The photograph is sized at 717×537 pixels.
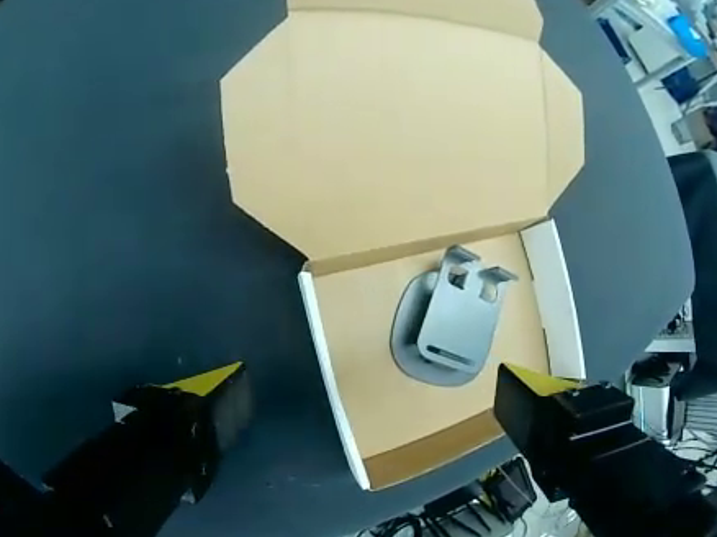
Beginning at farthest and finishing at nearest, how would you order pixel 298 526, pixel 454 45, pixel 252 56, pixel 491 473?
pixel 491 473, pixel 298 526, pixel 454 45, pixel 252 56

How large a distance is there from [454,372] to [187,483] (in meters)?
0.22

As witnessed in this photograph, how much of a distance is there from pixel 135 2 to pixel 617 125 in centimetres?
64.0

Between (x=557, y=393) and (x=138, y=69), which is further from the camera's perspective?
(x=138, y=69)

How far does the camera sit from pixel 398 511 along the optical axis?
0.23 metres

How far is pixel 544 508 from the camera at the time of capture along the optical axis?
1.10 meters

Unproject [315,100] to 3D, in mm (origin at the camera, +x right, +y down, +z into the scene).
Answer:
(-24, -88, 165)

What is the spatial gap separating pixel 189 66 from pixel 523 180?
0.29m

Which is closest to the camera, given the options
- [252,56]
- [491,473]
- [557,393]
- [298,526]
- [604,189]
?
[557,393]

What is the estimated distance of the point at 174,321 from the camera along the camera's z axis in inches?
8.11

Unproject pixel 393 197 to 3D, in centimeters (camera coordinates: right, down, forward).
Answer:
(2.1, -4.2, 20.0)

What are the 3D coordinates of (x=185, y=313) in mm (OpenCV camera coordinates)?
(-115, 31, 209)

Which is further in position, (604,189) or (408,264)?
(604,189)

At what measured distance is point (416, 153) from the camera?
0.20 metres

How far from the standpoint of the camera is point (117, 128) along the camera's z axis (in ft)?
0.68

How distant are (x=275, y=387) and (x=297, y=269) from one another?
8.2 centimetres

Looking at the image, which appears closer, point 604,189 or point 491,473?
point 604,189

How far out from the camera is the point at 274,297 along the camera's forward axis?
22.6cm

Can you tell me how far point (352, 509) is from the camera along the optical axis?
0.712 ft

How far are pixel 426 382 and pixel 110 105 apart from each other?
0.34 metres

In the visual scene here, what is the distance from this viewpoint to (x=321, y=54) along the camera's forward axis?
0.16 meters

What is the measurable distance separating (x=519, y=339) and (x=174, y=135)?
324mm

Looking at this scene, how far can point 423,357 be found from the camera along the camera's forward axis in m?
0.24
